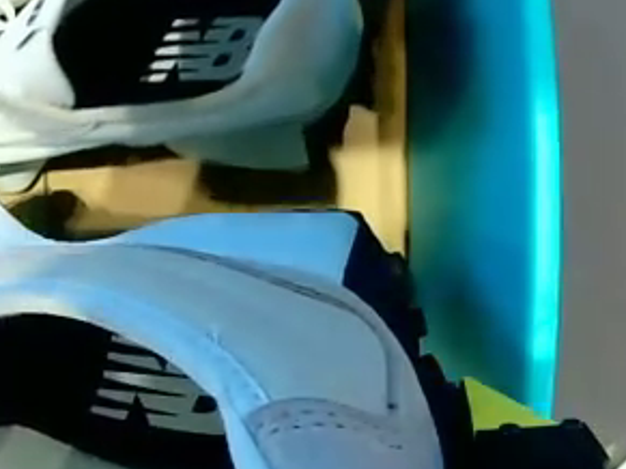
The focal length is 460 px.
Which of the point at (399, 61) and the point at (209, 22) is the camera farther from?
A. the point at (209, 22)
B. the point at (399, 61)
B. the point at (399, 61)
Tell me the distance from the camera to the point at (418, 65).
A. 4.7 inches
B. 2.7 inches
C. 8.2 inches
C. 8.2 inches
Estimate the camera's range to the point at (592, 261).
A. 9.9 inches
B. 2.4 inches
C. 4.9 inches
A. 9.9 inches
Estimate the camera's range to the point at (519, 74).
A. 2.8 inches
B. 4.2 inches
B. 4.2 inches
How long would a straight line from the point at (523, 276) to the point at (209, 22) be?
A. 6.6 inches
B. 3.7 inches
A. 6.6 inches
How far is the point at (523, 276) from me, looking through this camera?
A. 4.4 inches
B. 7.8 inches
A. 4.4 inches
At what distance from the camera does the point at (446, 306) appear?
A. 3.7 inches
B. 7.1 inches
B. 7.1 inches
